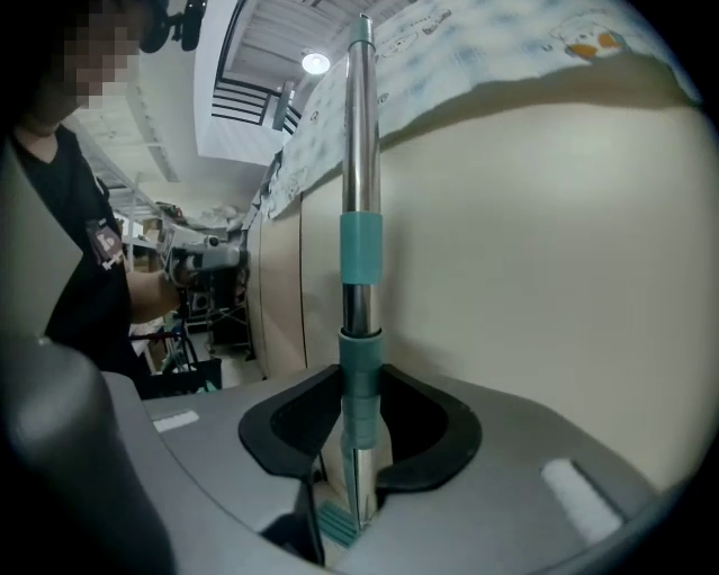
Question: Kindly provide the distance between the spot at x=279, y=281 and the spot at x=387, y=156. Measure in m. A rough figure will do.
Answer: Around 0.61 m.

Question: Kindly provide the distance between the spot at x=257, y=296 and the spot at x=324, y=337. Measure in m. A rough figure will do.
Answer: Around 1.11 m.

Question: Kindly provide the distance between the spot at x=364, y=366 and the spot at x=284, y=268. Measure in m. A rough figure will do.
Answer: Around 0.58 m.

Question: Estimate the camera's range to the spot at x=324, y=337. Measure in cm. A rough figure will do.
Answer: Around 37 cm.

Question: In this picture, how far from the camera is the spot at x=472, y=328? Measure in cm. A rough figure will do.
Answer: Around 14 cm.

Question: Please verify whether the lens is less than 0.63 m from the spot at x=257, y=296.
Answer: No.

